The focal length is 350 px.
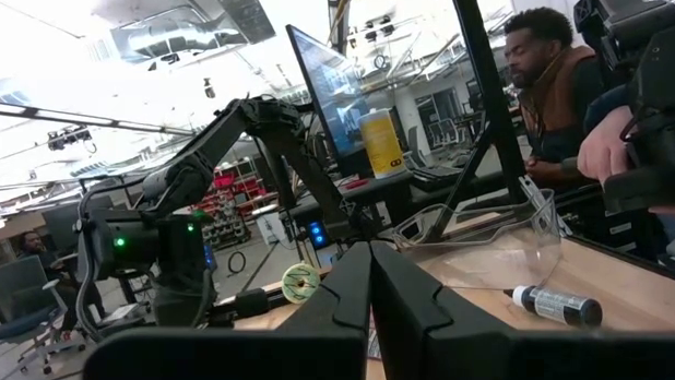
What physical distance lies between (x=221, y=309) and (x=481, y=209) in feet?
2.023

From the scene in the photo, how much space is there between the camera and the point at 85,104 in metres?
4.451

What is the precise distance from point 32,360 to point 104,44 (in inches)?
135.75

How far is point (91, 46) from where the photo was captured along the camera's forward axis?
3688mm

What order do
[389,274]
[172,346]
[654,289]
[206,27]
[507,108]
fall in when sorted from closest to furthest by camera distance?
[172,346] → [389,274] → [654,289] → [507,108] → [206,27]

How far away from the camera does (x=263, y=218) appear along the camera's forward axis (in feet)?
19.785

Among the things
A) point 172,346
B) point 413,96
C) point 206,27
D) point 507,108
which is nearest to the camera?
point 172,346

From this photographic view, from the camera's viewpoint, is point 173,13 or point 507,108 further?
point 173,13

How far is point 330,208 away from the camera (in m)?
0.738

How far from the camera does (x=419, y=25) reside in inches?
191.98

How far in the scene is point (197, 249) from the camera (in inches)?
17.31

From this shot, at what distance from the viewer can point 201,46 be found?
167.94 inches

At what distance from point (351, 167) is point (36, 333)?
4109 mm

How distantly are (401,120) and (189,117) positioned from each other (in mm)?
3078

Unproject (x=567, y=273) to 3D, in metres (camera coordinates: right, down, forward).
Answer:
(0.338, 0.123, 0.513)

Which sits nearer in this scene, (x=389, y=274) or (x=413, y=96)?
(x=389, y=274)

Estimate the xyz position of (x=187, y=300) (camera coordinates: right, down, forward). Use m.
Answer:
(-0.173, 0.128, 0.405)

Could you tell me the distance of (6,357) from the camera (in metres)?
3.677

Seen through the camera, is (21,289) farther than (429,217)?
Yes

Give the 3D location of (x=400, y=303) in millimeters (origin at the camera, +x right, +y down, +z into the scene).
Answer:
(13, 23, 73)

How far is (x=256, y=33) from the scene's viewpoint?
4.364 metres

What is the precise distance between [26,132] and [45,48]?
185.3 centimetres

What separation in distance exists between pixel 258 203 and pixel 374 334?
17.423 ft
